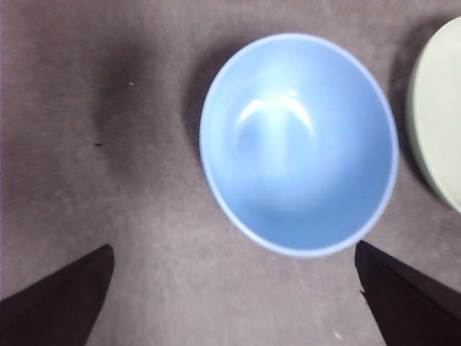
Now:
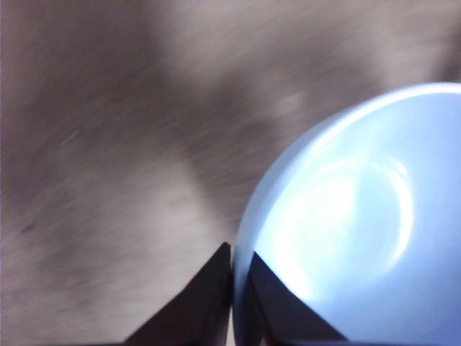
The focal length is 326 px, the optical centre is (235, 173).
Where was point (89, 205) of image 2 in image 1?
[140, 136]
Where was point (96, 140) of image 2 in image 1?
[148, 90]
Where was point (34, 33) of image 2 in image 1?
[110, 14]
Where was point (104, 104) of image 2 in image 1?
[155, 65]
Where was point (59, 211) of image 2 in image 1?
[119, 138]
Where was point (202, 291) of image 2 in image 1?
on the gripper
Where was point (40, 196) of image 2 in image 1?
[107, 126]
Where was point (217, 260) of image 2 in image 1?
on the gripper
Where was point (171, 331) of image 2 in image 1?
on the gripper
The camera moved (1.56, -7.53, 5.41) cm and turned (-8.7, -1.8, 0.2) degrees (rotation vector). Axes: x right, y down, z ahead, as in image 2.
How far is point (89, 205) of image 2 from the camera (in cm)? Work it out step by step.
Same point in image 1: (140, 136)
Lens distortion: small
Without the rotation = (140, 136) rotated by (8.7, 1.8, -0.2) degrees = (148, 85)
Parallax in y = 85 - 205 = -120 px
Pixels from centre = 85 - 173 = -88 px
Depth = (focal length × move down - pixels from centre × move ahead) / parallax = (326 × (-7.53) - (-88) × 5.41) / (-120) = (-2454.78 - (-476.08)) / (-120) = -1978.7 / (-120) = 16.5 cm
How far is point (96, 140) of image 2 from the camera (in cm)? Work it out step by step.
Same point in image 1: (148, 90)
Lens distortion: small
Without the rotation = (148, 90) rotated by (8.7, 1.8, -0.2) degrees = (154, 36)
Parallax in y = 36 - 140 = -104 px
Pixels from centre = 36 - 173 = -137 px
Depth = (focal length × move down - pixels from centre × move ahead) / parallax = (326 × (-7.53) - (-137) × 5.41) / (-104) = (-2454.78 - (-741.17)) / (-104) = -1713.61 / (-104) = 16.5 cm
